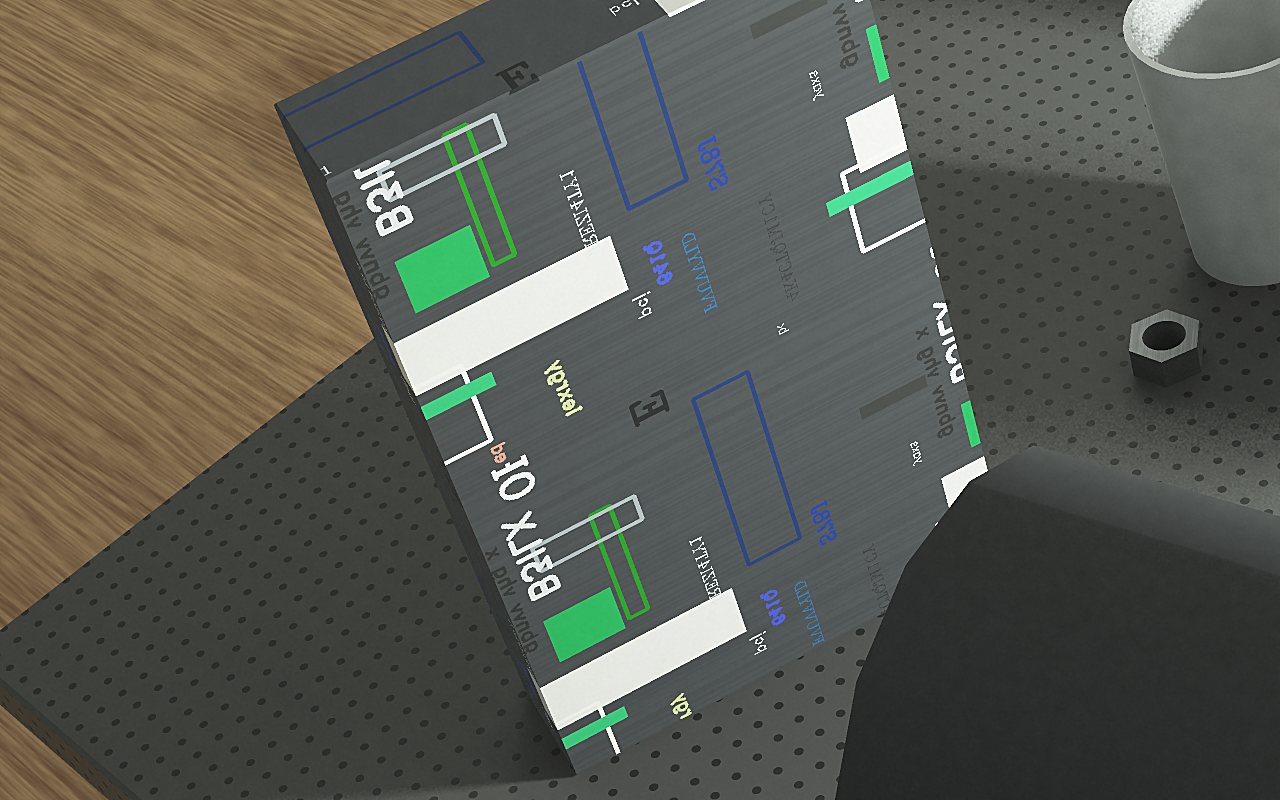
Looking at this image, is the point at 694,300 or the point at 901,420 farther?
the point at 901,420

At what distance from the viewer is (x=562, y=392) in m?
0.936

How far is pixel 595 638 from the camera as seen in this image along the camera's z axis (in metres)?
1.003

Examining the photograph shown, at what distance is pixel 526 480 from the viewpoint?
0.951 meters

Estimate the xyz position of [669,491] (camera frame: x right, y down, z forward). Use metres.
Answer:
(0.010, 0.031, 0.979)

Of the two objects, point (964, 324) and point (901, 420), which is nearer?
point (901, 420)

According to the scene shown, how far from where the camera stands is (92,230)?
286.2 centimetres

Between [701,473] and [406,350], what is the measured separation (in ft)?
0.423

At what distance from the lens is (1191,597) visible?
17.39 inches

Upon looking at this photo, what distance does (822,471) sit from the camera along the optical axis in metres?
1.003

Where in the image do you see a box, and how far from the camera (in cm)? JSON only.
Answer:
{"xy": [652, 331], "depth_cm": 93.8}

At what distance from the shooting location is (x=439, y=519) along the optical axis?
115.5 centimetres

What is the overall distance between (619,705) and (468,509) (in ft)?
0.386

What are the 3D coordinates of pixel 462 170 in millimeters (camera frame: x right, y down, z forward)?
(-53, -69, 873)

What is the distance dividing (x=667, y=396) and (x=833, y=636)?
0.143 metres

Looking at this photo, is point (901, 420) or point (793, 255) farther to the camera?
point (901, 420)

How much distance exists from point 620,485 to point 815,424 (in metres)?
0.073

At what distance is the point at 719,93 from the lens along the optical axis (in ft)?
2.940
